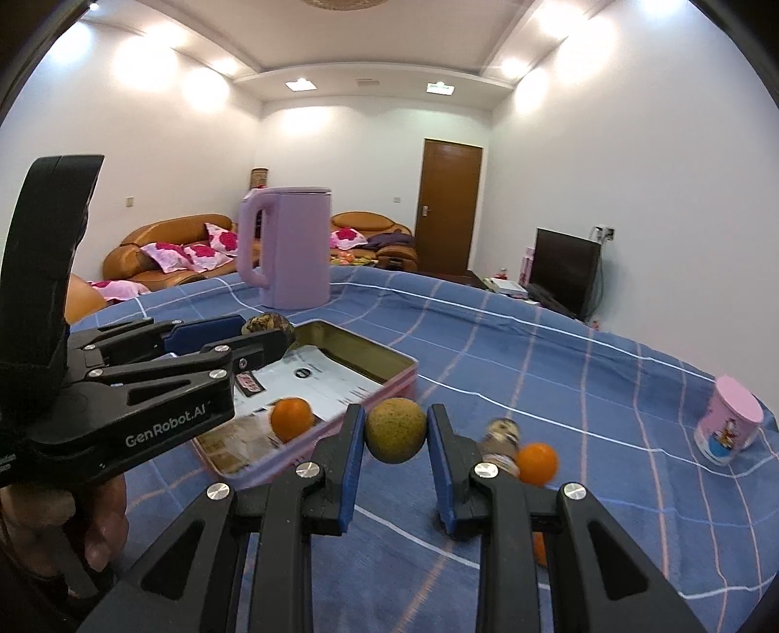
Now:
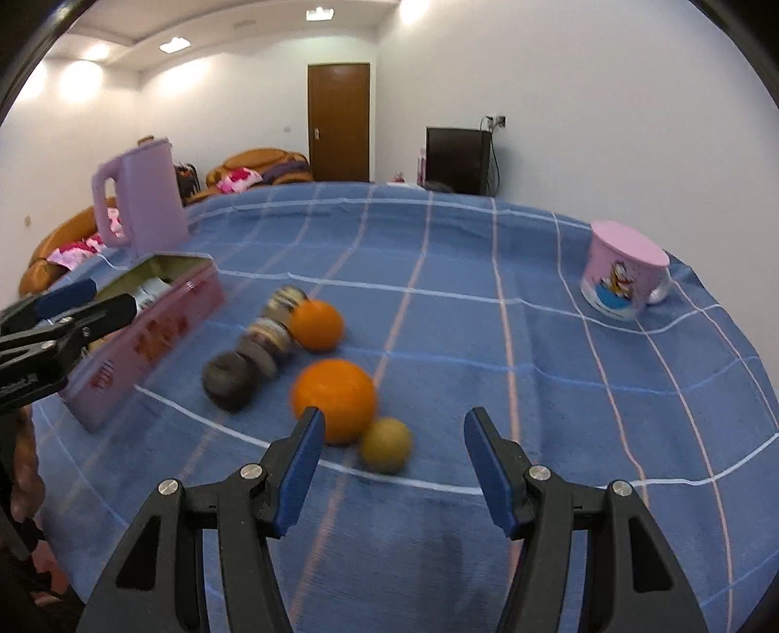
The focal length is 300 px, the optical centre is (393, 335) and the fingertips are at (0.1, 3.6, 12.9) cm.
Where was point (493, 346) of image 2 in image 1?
[648, 491]
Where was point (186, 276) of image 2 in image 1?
[397, 378]
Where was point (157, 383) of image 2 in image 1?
[360, 495]
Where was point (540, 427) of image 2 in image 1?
[680, 555]
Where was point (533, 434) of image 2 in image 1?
[676, 560]
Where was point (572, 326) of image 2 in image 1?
[690, 471]
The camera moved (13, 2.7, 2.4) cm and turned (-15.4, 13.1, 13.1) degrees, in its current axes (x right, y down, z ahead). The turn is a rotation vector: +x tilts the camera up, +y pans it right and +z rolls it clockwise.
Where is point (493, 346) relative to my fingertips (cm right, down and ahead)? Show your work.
Match in image 1: (648, 491)
Lens distortion: too large to triangulate
Estimated depth ~ 21.6 cm
Right of the camera ~ 7.5 cm
Down from the camera ~ 0.8 cm
Offset = (right, down, depth) - fingertips = (7.5, 0.8, 21.6) - (0.1, 3.6, 12.9) = (7.4, -2.8, 8.7) cm
Between the fingers? no
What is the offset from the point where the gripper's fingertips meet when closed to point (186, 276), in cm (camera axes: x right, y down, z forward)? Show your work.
Match in image 1: (397, 378)
Lens distortion: too large to triangulate
Estimated depth ~ 21.6 cm
Right of the camera ~ -18.3 cm
Down from the camera ~ -5.2 cm
Offset = (right, down, depth) - fingertips = (-18.3, -5.2, 21.6) - (0.1, 3.6, 12.9) = (-18.4, -8.8, 8.7) cm
Between the fingers? no
